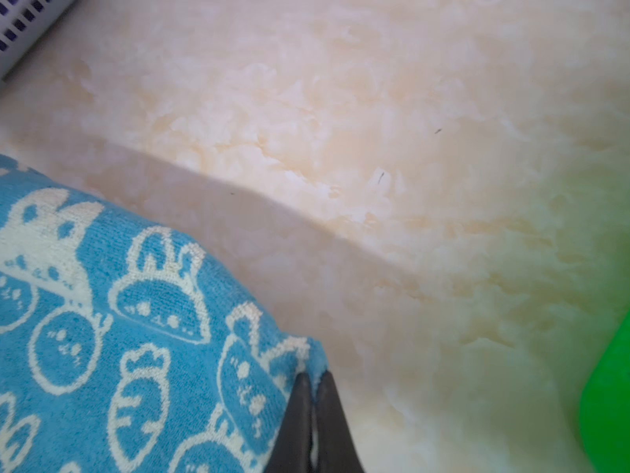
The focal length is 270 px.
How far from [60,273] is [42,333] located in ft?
0.25

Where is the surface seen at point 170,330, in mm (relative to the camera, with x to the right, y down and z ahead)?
(-67, 41, 123)

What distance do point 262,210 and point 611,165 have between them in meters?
0.21

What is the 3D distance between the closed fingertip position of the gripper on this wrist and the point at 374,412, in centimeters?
6.9

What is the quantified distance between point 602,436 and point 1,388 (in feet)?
1.05

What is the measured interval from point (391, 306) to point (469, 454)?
7.6 centimetres

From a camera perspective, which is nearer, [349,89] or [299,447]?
[299,447]

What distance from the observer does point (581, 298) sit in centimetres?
14.4

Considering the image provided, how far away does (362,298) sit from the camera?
0.511 ft

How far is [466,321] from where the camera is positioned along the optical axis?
147mm

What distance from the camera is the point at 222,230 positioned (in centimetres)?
17.5

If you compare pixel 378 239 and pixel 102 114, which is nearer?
pixel 378 239

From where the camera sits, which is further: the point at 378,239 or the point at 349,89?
the point at 349,89

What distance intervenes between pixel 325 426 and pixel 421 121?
0.574ft

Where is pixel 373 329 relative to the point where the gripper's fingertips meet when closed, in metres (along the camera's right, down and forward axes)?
(0.035, -0.001, 0.057)

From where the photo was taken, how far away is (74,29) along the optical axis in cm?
23.3

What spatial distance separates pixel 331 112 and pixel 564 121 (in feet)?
0.48

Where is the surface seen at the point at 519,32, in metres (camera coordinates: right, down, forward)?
(0.142, -0.132, 0.185)

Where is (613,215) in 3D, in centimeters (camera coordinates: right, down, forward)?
(16.9, -1.1, 15.2)

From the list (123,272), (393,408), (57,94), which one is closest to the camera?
(123,272)

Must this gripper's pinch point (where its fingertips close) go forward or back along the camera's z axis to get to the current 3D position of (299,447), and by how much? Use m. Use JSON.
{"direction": "back", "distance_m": 0.031}

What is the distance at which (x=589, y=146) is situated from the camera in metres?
0.16

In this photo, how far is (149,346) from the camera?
152 mm

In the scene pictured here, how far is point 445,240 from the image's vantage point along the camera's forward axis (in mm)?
158

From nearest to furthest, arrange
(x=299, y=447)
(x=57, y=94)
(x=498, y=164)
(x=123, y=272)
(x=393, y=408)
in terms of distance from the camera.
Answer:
(x=299, y=447), (x=123, y=272), (x=393, y=408), (x=498, y=164), (x=57, y=94)

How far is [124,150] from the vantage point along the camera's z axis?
0.20m

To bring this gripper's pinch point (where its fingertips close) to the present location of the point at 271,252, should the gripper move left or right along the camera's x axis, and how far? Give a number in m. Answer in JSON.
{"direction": "left", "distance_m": 0.026}
